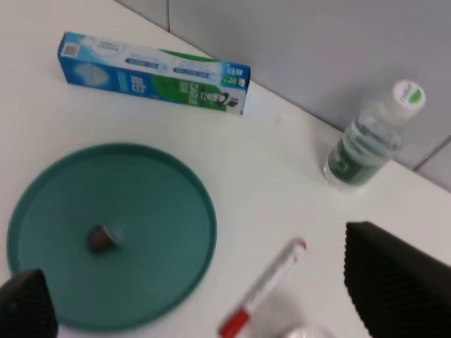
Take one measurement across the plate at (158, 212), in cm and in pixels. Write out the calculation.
Real size: about 20.4 cm
Edges: (48, 169), (180, 301)
Size in the image = sqrt((180 - 48)^2 + (301 - 169)^2) = 187 px
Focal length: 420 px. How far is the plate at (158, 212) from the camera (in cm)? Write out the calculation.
Distance from the camera = focal length * real size / size in the image = 420 * 20.4 / 187 = 45.8 cm
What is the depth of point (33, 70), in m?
0.56
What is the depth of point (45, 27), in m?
0.60
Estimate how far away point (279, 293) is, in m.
0.46
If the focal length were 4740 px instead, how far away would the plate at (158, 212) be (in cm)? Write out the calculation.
Distance from the camera = focal length * real size / size in the image = 4740 * 20.4 / 187 = 517.1 cm
